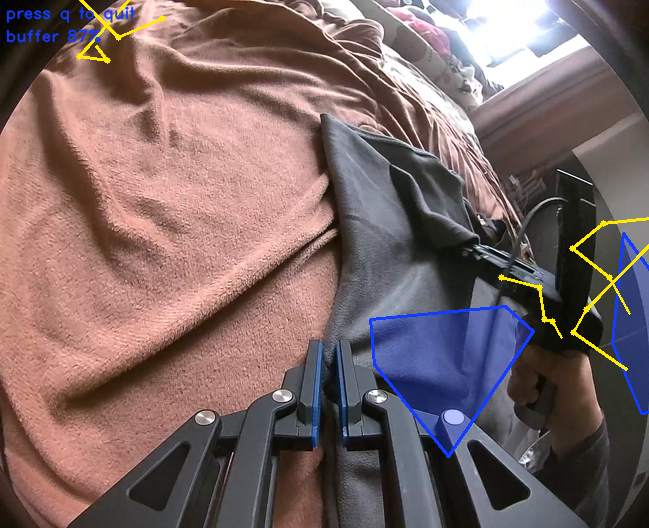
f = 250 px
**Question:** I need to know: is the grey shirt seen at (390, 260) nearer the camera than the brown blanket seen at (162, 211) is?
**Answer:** nope

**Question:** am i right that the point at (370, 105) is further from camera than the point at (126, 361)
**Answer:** yep

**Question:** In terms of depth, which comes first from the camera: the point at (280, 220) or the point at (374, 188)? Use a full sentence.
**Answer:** When the point at (280, 220) and the point at (374, 188) are compared by distance to the camera, the closer is the point at (280, 220).

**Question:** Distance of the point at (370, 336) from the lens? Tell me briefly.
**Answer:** The depth at the point at (370, 336) is 132 millimeters.

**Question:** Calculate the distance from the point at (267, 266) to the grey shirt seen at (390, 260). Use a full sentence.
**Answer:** The estimated distance from the grey shirt seen at (390, 260) to the point at (267, 266) is 91 millimeters.

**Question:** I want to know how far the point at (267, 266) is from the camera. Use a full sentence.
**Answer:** The photo places the point at (267, 266) at a depth of 114 millimeters.

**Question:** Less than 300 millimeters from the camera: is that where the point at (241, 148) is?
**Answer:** yep

